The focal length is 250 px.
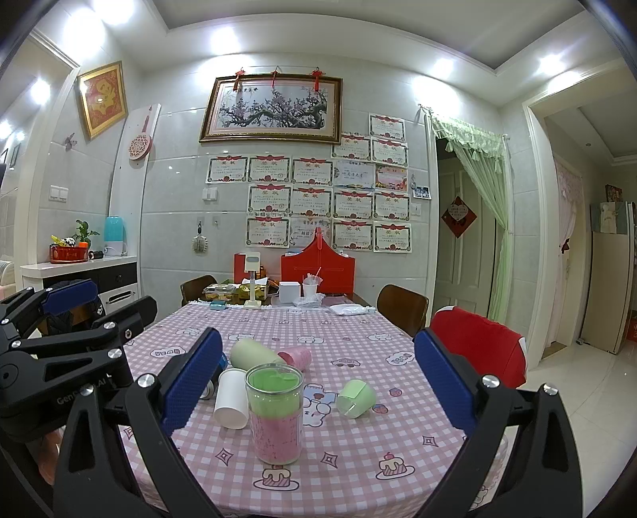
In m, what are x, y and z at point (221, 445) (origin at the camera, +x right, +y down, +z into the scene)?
(-0.140, 0.269, 0.264)

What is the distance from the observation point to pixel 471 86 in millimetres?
1527

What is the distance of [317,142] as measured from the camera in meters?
1.524

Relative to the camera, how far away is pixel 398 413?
36.2cm

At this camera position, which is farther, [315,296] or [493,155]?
[493,155]

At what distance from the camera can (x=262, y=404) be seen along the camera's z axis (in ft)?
0.766

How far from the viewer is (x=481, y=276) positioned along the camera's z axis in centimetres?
200.4

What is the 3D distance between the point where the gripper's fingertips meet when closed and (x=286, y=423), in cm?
19.1

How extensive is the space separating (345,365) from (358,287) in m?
1.091

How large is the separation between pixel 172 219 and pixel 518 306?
2921 mm

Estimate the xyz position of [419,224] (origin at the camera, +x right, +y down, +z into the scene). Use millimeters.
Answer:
(722, -259, 1638)

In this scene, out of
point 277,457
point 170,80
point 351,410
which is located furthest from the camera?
point 170,80

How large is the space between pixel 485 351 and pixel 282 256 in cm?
116.4

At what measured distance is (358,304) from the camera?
1.084m

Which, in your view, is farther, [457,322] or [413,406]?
[457,322]

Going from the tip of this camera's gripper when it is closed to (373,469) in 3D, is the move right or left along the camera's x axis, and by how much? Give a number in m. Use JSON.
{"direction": "right", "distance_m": 0.074}

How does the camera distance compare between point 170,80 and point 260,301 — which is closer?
point 260,301

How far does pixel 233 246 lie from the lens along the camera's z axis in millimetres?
1530

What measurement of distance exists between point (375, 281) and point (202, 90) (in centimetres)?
194.8

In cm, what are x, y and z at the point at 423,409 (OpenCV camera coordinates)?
(19.6, 27.5, 36.2)

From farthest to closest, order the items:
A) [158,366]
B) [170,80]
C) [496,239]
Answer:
[496,239] → [170,80] → [158,366]

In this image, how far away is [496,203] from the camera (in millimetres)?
1670

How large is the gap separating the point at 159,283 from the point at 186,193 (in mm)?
666

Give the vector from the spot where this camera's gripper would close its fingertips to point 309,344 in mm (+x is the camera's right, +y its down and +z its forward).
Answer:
(-25, 204, 550)

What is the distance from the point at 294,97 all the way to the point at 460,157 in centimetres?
135.8

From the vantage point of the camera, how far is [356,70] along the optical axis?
150.8cm

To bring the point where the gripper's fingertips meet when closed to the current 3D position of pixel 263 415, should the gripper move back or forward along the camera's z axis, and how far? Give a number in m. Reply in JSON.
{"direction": "forward", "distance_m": 0.105}
